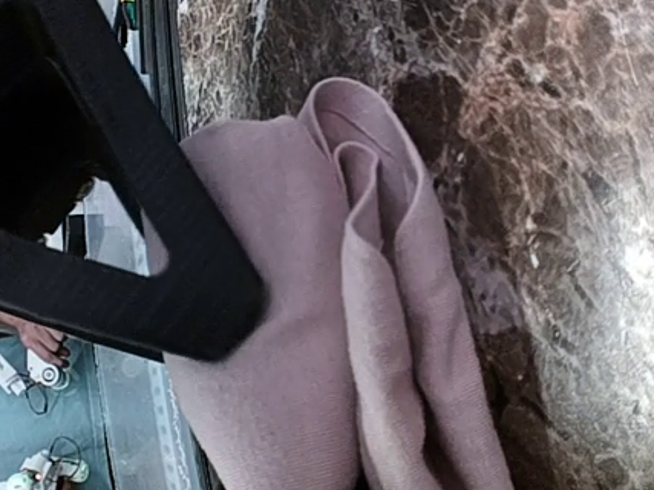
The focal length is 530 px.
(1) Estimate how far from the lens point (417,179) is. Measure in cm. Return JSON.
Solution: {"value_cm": 8.2}
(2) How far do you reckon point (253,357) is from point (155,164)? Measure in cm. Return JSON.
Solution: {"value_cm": 3.2}
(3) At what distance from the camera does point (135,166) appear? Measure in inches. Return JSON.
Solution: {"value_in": 2.9}
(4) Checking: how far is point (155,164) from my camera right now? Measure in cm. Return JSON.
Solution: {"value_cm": 7.5}
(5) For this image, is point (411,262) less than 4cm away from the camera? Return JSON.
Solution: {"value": false}
